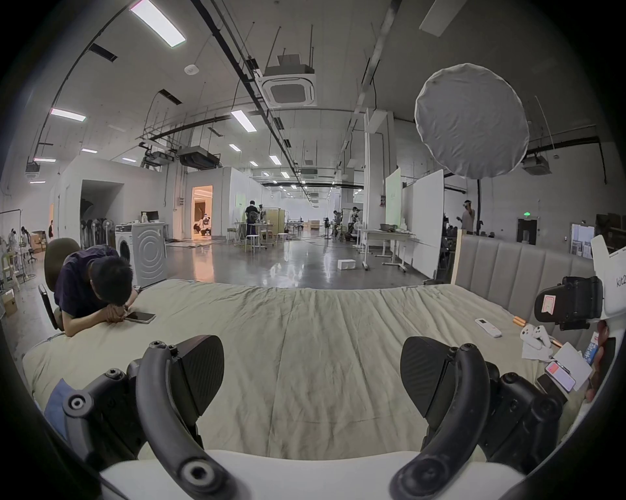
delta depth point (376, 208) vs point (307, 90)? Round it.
Point (376, 208) sits 3.2 meters further back.
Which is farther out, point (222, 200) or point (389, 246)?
Looks like point (222, 200).
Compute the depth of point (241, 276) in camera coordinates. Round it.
About 2.9 meters.
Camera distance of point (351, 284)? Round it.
Around 2.6 meters.
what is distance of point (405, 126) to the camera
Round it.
Around 5.5 meters.
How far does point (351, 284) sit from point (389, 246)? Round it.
I get 3.1 meters.
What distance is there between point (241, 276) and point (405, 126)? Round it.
It comes to 7.5 meters.
